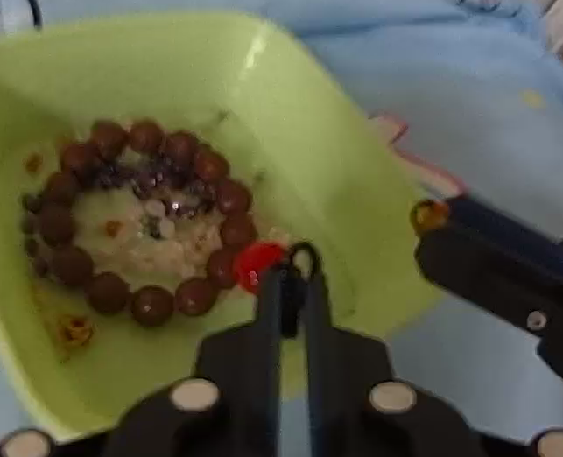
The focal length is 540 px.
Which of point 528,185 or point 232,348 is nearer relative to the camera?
point 232,348

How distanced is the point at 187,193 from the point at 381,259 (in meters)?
0.089

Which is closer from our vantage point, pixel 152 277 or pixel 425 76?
pixel 152 277

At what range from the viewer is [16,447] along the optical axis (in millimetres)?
68

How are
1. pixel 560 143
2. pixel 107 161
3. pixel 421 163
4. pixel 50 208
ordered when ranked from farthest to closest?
1. pixel 560 143
2. pixel 421 163
3. pixel 107 161
4. pixel 50 208

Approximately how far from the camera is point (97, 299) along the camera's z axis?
0.638 ft

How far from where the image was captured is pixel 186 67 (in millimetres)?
253

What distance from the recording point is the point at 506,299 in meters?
0.140

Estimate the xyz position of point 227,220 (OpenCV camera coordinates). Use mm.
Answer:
(-23, -3, 227)

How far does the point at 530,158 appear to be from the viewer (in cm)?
37.4

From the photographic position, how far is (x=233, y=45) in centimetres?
25.6

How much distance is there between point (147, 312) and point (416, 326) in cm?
12.9

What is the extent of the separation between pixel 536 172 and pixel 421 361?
201mm

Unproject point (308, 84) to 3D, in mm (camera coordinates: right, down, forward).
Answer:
(13, -68, 251)

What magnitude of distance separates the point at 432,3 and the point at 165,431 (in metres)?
0.409

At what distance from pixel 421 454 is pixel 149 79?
0.723 feet

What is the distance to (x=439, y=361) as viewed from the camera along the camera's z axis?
0.247 m

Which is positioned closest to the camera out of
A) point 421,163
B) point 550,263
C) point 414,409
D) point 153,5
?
point 414,409

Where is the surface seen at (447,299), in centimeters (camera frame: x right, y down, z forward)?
(8.6, 3.8, 27.0)

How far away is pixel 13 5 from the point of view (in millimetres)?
209

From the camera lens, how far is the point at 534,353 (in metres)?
0.270

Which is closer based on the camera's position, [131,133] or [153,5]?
[131,133]

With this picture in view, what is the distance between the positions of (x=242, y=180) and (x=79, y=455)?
0.567 ft
